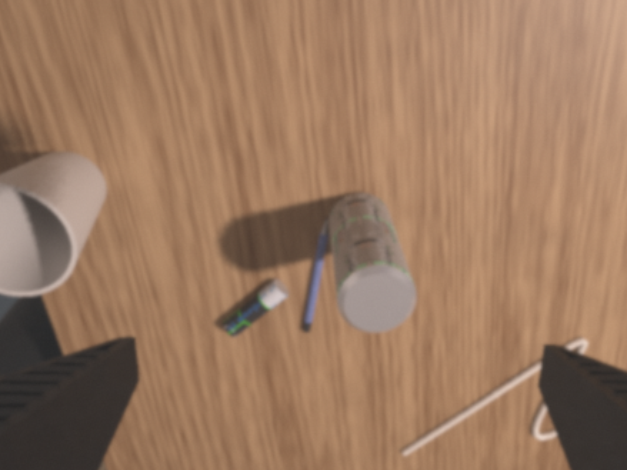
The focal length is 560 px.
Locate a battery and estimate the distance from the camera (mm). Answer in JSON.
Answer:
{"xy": [254, 309], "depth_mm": 505}

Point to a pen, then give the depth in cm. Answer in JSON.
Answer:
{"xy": [316, 277], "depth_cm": 50.4}

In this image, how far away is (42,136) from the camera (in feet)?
1.486

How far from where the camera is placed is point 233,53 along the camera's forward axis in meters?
0.426

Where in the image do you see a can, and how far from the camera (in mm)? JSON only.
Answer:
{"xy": [369, 266], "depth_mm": 359}

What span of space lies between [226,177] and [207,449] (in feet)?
0.996

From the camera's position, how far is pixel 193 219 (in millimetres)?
485

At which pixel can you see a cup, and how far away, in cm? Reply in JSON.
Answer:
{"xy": [22, 227], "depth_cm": 44.2}

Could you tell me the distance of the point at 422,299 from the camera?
0.525 meters

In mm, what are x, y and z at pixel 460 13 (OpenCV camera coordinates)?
(111, -167, 414)

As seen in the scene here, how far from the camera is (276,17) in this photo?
1.363 feet

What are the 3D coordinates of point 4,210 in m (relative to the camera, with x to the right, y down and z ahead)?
(-0.223, -0.018, 0.432)

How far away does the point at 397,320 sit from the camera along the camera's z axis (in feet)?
1.225

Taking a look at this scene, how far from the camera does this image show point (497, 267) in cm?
51.1

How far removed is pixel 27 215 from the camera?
1.486 ft
